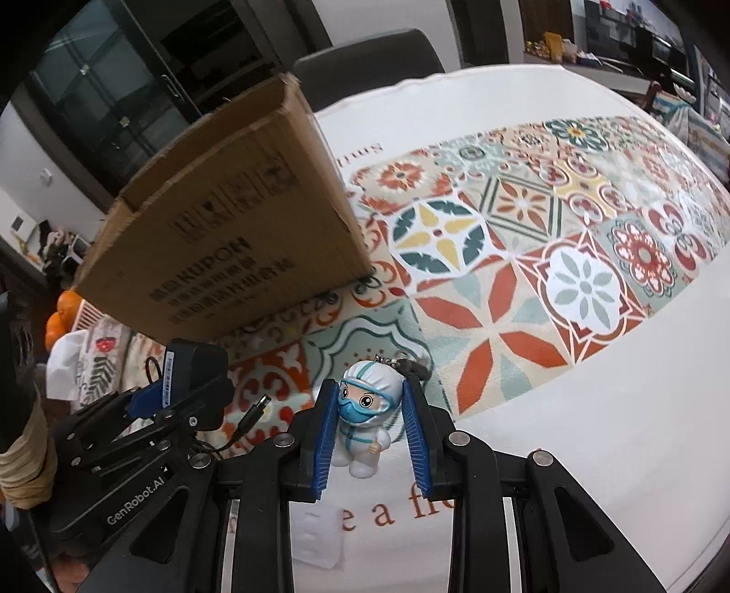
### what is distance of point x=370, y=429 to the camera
9.7 centimeters

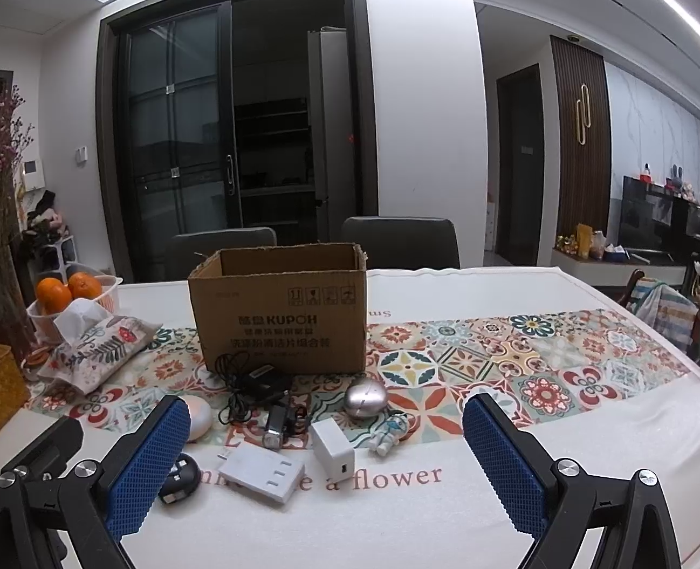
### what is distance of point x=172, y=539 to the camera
19.9 centimeters

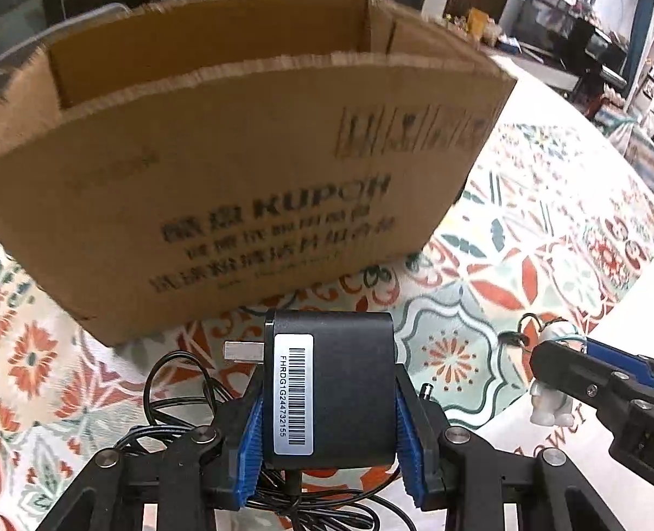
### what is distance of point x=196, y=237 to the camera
13.2 centimeters

